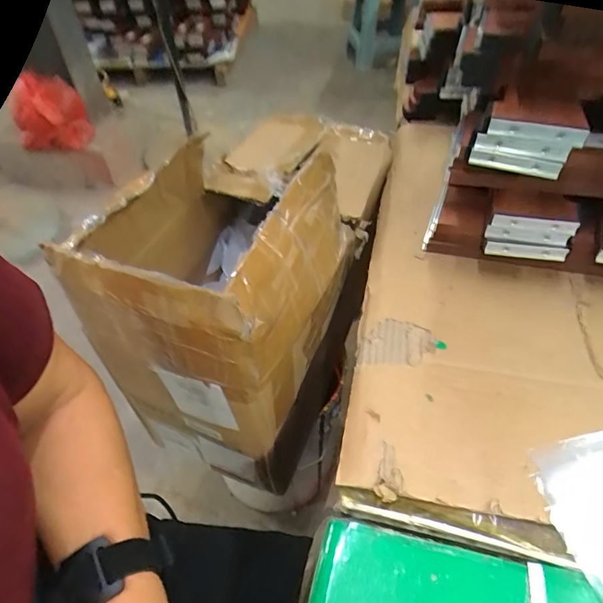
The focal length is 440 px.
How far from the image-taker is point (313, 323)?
1.605 ft

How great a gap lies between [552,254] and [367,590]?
0.361 meters

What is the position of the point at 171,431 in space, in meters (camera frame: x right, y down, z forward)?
(-0.167, 0.168, 0.568)

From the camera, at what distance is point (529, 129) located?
14.87 inches

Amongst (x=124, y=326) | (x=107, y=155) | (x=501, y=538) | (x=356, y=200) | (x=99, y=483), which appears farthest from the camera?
(x=107, y=155)

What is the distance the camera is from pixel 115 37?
7.211 feet

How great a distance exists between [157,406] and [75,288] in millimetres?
177

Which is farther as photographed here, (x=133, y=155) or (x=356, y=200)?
(x=133, y=155)

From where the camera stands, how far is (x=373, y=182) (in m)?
0.713

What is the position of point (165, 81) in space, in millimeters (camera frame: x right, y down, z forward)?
(-644, -1044, 2091)

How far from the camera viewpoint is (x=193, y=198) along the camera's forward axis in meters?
0.596

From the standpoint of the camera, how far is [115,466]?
309 millimetres

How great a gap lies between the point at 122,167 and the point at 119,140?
0.357 feet

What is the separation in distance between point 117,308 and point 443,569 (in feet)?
1.085

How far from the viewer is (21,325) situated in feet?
0.910

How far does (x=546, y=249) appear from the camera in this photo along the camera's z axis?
45.5 cm

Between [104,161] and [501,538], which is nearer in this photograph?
[501,538]

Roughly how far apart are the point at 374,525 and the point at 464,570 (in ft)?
0.230

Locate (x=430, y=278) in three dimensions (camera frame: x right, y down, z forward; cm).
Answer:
(15.2, -2.7, 52.0)

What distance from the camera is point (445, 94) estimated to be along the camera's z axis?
74.0 centimetres

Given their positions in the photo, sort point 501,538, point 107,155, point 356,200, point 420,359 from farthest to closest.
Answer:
point 107,155 > point 356,200 > point 420,359 > point 501,538

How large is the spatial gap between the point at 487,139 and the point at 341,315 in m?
0.310
